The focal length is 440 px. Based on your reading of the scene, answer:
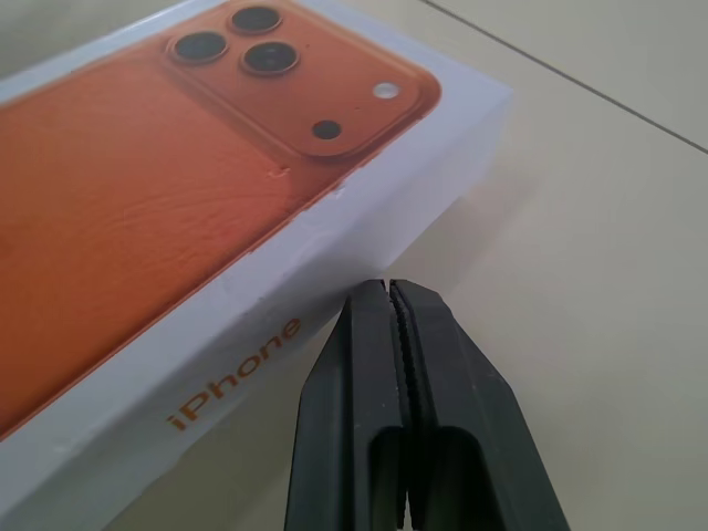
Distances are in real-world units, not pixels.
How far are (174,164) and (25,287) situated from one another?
38 millimetres

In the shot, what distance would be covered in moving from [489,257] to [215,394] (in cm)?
8.6

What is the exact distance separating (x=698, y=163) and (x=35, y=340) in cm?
20.5

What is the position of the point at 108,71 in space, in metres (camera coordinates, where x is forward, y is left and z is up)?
(0.117, 0.065, 0.053)

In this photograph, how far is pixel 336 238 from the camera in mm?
83

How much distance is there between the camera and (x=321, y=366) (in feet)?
0.23

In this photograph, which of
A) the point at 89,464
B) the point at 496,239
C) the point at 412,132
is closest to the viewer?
the point at 89,464

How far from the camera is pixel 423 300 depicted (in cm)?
8.3

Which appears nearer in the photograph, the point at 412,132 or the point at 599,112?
the point at 412,132

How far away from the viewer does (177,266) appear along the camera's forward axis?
8.1cm

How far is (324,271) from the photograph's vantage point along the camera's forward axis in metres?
0.09

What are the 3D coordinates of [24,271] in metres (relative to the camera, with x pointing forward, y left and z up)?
(0.082, 0.062, -0.001)

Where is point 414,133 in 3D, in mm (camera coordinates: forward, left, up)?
(97, -15, 29)

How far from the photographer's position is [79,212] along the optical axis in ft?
0.29

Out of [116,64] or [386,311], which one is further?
[116,64]

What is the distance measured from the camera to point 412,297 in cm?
8.5

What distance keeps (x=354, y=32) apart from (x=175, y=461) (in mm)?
113

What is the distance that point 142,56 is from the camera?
0.393 feet

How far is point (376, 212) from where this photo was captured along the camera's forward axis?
8.7 cm

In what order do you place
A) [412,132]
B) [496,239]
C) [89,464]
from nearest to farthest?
1. [89,464]
2. [412,132]
3. [496,239]

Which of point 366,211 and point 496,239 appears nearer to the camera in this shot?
point 366,211

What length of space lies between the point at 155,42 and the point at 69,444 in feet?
0.35

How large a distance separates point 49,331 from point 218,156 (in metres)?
0.05
